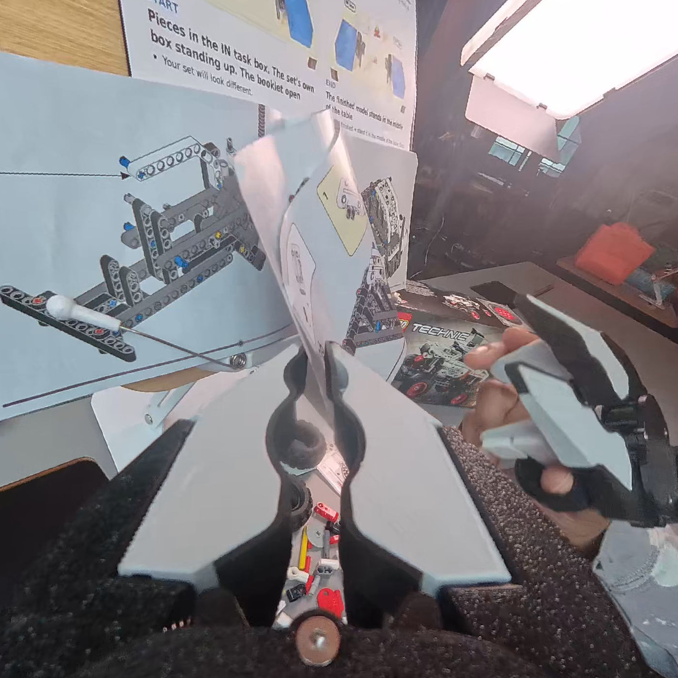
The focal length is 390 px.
How far does the camera sit from the task poster at column 255, row 22? 22.8 cm
what depth is the black tyre at column 301, row 442 at 38.7 cm
What depth does the camera see pixel column 184, row 449 at? 8.4 cm
depth from camera for the instruction booklet at column 53, row 224 15.6 cm
I'd like to know how much farther pixel column 567, row 45 is than pixel column 173, row 412 from where the camera is. 16.9 cm
